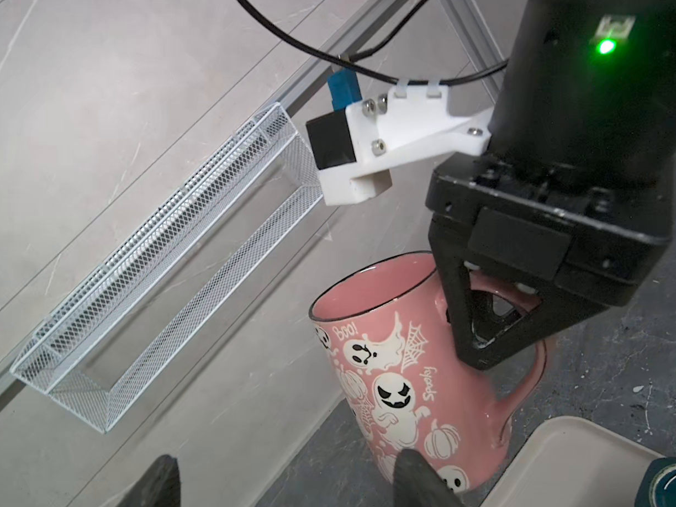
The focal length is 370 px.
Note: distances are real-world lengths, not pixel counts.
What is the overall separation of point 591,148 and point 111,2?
2.001 feet

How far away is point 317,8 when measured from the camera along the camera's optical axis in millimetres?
623

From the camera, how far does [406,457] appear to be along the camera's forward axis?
0.09m

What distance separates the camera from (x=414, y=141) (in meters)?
0.18

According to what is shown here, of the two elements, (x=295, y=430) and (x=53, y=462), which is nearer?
(x=53, y=462)

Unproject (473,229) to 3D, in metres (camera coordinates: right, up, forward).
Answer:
(0.044, 0.007, 0.135)

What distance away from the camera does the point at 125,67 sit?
19.61 inches

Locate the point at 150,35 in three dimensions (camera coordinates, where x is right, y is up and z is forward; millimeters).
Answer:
(-274, 296, 512)

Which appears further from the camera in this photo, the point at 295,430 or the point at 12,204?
the point at 295,430

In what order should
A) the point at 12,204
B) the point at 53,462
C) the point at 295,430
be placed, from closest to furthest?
1. the point at 12,204
2. the point at 53,462
3. the point at 295,430

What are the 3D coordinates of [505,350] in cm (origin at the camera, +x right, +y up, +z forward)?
(7.1, -4.0, 17.4)

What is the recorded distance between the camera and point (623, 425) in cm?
38.7

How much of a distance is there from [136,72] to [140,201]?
6.74 inches

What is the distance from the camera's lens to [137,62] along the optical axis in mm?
506

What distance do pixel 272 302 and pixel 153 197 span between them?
246 millimetres

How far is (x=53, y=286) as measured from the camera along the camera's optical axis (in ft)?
1.54

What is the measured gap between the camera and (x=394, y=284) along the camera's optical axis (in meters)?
0.28

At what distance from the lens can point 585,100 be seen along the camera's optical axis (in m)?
0.12

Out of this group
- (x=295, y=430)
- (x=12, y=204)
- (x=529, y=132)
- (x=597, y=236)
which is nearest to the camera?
(x=597, y=236)

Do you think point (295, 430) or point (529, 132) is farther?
point (295, 430)

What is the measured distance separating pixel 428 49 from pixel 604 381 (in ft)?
1.90

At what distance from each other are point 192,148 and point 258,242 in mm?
171

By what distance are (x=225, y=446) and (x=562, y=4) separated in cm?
65.9
